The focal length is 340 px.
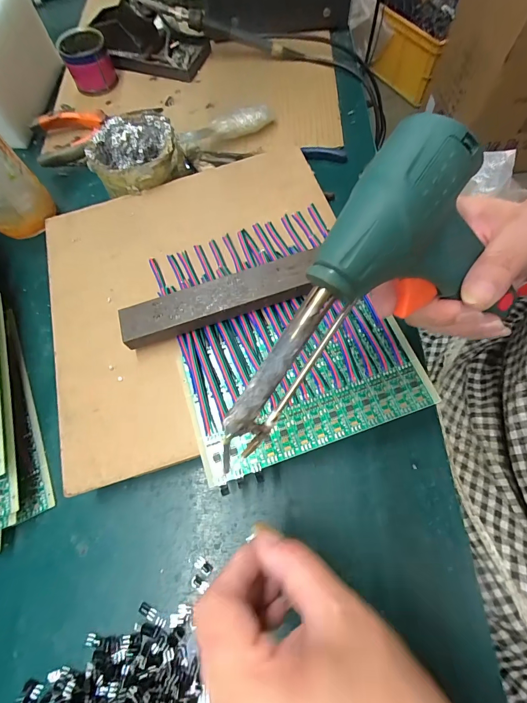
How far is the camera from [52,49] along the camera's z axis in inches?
17.04

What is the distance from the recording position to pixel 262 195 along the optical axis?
319mm

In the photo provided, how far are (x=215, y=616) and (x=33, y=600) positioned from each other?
0.187 metres

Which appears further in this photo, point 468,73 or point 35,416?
point 468,73

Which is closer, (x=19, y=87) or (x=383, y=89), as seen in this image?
(x=19, y=87)

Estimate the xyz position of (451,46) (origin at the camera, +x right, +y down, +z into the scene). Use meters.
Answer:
(0.719, -1.165, 1.294)

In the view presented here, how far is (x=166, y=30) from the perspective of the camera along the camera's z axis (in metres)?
0.442

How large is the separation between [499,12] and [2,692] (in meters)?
1.762

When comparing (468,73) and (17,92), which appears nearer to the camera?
(17,92)

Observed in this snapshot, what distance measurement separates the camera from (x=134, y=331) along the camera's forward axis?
24.8 centimetres

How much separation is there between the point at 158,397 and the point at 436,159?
0.218 m

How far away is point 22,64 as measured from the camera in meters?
0.444

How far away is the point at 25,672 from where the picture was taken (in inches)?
8.74

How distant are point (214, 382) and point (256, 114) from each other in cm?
31.3

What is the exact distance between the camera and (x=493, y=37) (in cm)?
109.6

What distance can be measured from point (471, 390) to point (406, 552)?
15.5cm

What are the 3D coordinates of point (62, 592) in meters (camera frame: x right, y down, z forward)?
(-0.142, 0.170, 0.239)

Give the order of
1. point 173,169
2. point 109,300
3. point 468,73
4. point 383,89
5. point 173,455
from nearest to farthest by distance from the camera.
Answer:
point 173,455 < point 109,300 < point 173,169 < point 468,73 < point 383,89

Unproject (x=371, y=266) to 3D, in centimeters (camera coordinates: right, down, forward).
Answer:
(4.9, -3.9, 15.4)

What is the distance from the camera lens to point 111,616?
23.0 centimetres

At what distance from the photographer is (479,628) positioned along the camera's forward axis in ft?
0.687

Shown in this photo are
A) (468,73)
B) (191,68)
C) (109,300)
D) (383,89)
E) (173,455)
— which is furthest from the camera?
(383,89)

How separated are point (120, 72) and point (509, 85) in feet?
4.320
